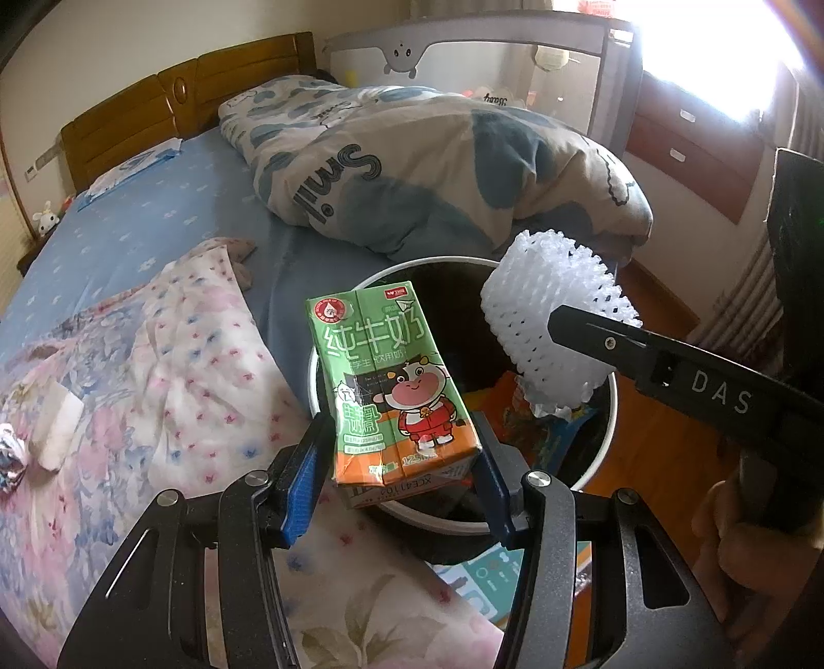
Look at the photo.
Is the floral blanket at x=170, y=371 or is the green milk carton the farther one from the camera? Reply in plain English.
The floral blanket, I'd say.
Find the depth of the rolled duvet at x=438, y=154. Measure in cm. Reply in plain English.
Roughly 32.2 centimetres from the viewpoint.
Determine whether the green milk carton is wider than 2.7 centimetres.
yes
